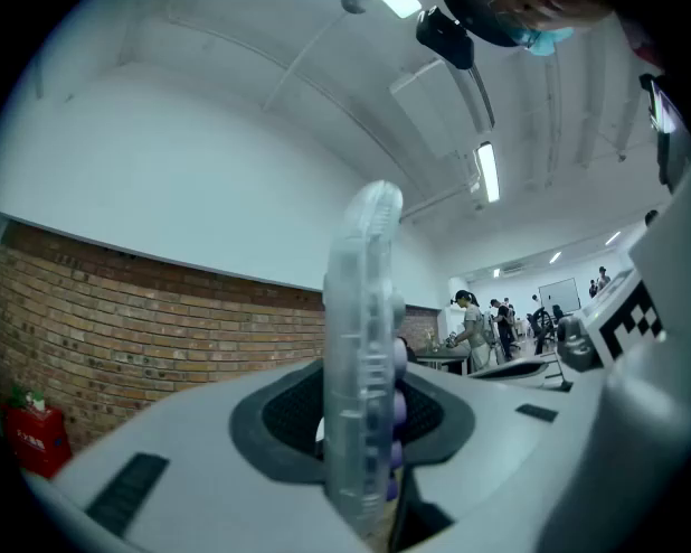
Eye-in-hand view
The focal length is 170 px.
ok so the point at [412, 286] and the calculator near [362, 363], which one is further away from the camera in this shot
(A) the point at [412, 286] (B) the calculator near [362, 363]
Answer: (A) the point at [412, 286]
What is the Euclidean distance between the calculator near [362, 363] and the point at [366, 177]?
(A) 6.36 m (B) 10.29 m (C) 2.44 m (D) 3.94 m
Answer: (C) 2.44 m
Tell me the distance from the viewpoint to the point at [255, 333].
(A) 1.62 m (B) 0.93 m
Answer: (B) 0.93 m
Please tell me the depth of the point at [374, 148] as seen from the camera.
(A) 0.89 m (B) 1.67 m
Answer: (B) 1.67 m
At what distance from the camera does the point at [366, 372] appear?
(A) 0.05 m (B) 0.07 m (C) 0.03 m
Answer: (B) 0.07 m
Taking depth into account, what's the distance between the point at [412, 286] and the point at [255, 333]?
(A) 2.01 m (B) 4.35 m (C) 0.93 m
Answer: (A) 2.01 m
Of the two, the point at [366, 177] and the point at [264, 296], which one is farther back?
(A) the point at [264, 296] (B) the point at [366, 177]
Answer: (B) the point at [366, 177]
